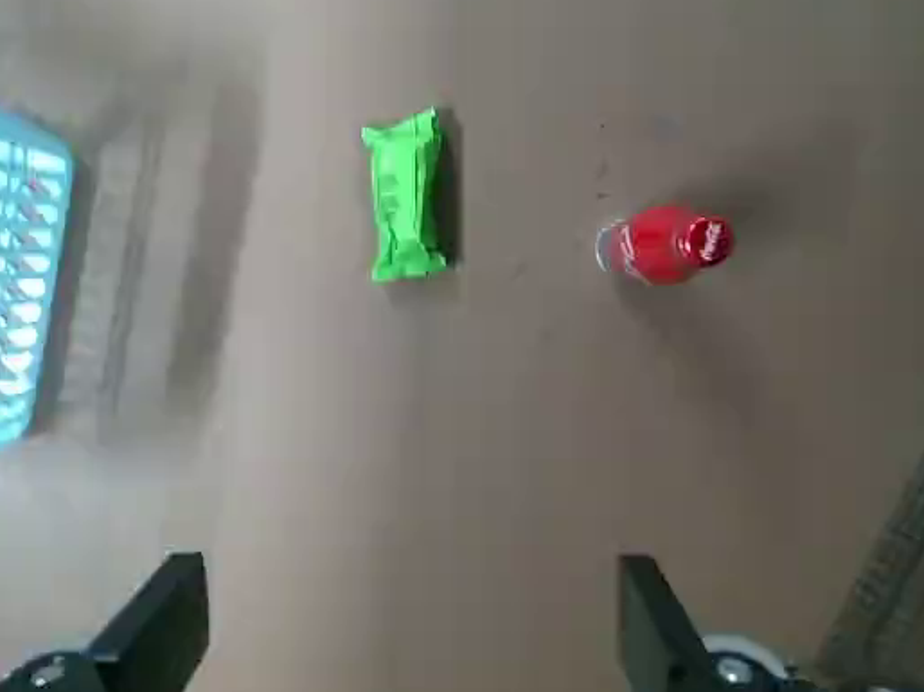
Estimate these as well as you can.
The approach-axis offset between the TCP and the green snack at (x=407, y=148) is 38.1 centimeters.
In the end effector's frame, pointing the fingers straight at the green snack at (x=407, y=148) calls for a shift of 2.9 centimeters left and 13.8 centimeters up.
